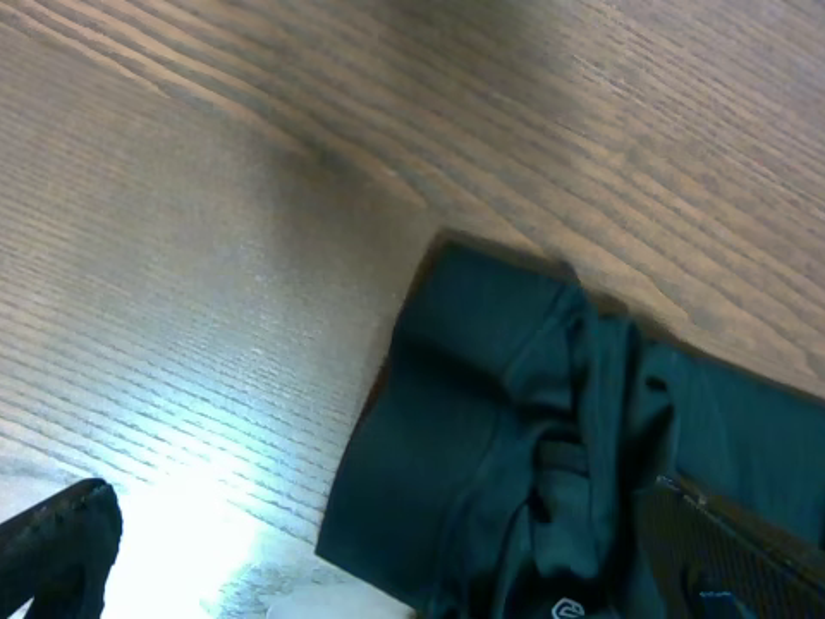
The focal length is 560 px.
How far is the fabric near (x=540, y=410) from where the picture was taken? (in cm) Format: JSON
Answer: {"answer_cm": 28.5}
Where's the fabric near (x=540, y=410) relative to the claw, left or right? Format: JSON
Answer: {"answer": "right"}
